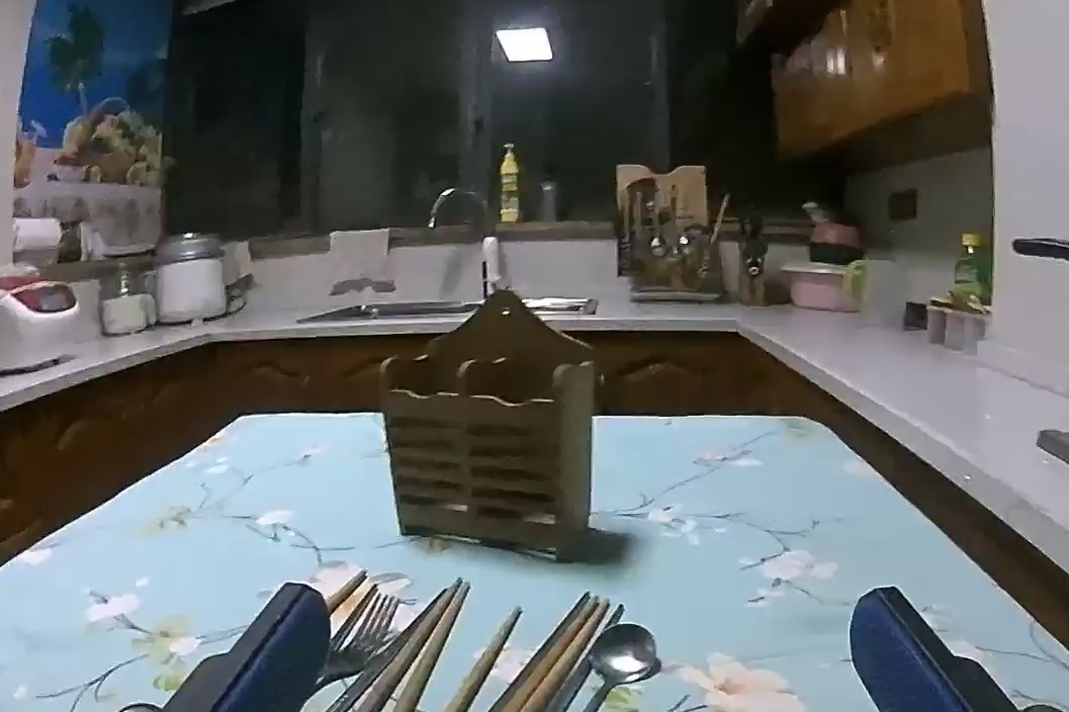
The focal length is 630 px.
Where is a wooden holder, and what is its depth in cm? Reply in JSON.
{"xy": [486, 420], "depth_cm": 42.8}
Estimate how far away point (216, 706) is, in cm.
6.7
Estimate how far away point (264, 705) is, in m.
0.08
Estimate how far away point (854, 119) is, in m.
1.26
